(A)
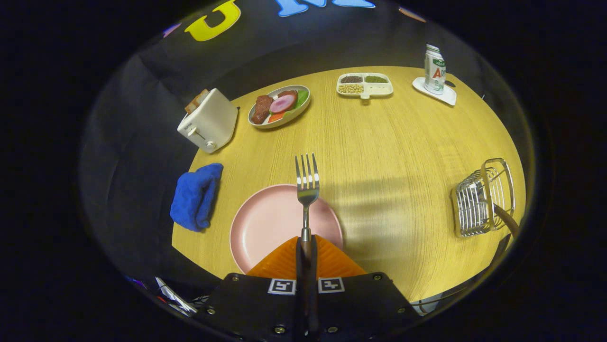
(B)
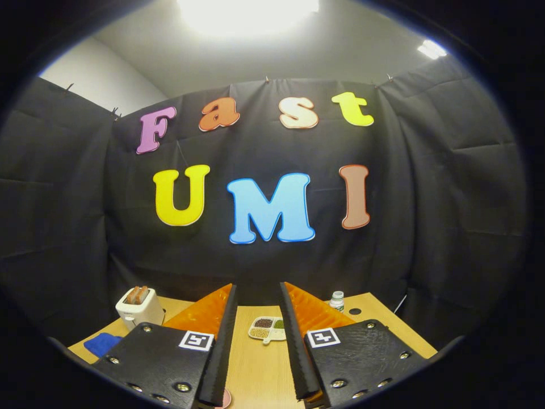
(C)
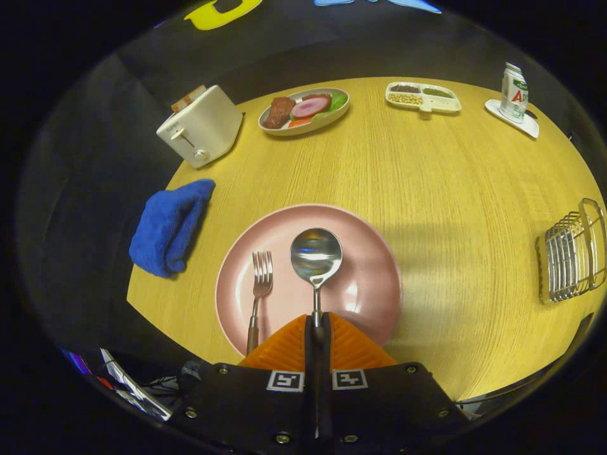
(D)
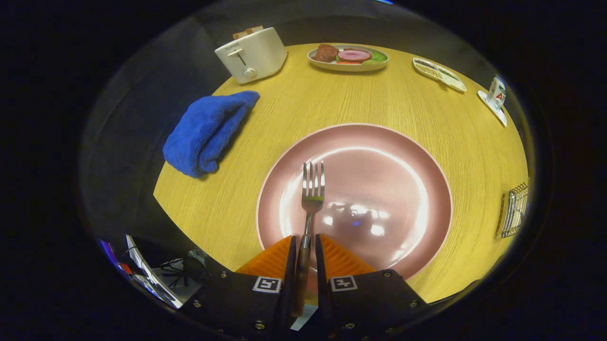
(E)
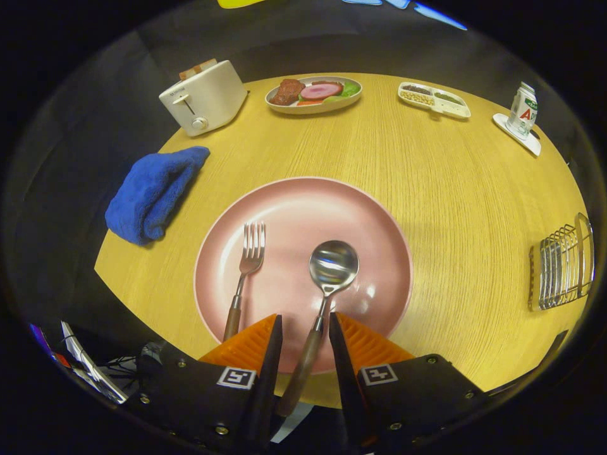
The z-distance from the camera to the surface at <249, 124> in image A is 45.5 cm.
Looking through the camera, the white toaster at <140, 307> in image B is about 37.0 cm away.
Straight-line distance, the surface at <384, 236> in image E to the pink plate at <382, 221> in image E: 1.6 cm.
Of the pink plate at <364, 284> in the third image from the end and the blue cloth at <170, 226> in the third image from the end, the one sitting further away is the blue cloth.
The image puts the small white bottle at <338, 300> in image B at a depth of 47.6 cm.
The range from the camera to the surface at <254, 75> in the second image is 125.8 cm.
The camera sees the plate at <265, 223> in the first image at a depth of 25.2 cm.
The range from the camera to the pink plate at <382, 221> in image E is 18.1 cm.
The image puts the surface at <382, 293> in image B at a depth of 66.0 cm.
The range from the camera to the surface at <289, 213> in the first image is 25.0 cm.
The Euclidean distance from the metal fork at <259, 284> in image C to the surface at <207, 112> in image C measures 37.7 cm.
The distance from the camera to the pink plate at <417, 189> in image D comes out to 13.7 cm.
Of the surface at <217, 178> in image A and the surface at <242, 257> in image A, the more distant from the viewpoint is the surface at <217, 178> in image A.
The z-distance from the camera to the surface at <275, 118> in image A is 38.2 cm.
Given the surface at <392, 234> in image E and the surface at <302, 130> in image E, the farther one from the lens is the surface at <302, 130> in image E.
